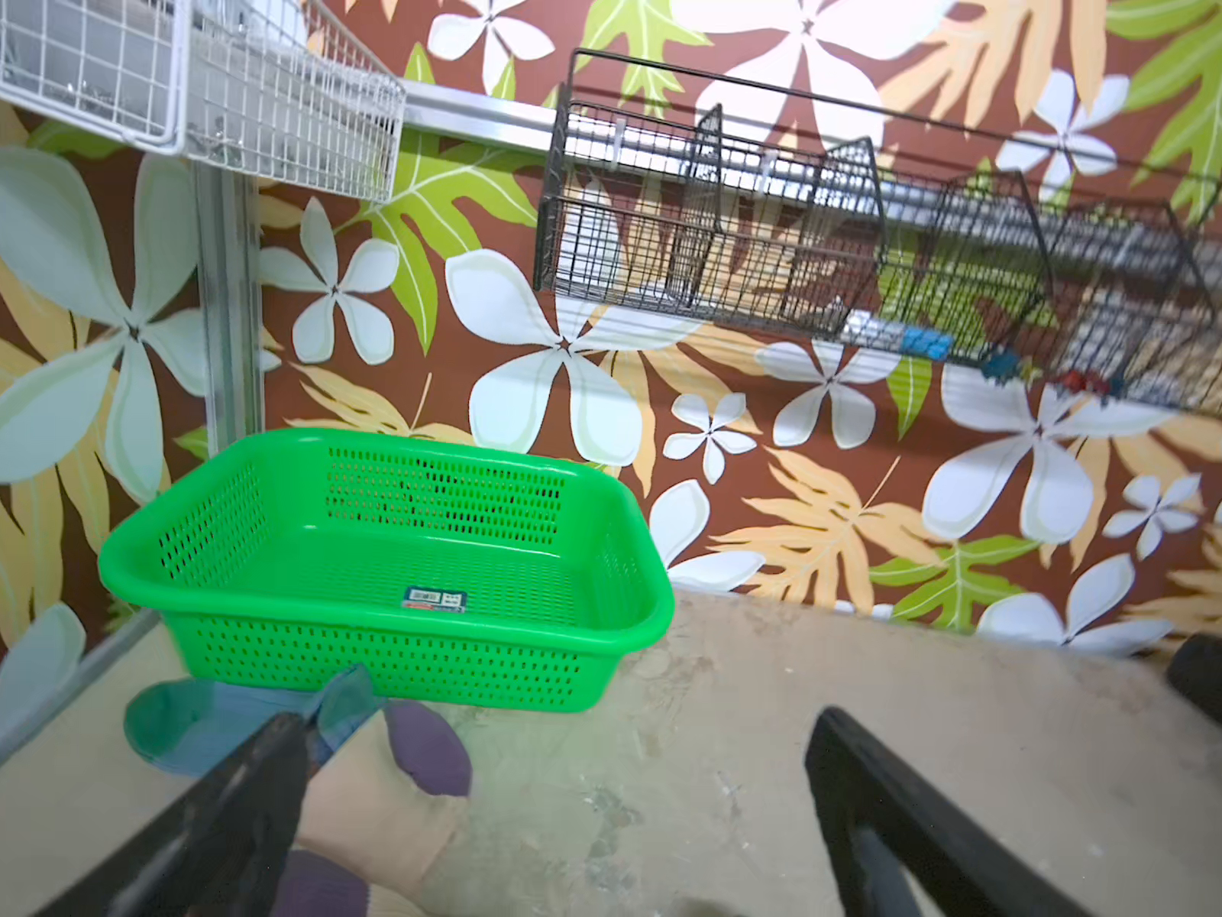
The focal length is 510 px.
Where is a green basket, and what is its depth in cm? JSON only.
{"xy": [280, 558], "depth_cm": 48.5}
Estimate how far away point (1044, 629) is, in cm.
61.5
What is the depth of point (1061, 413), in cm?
52.9
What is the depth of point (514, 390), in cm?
53.5
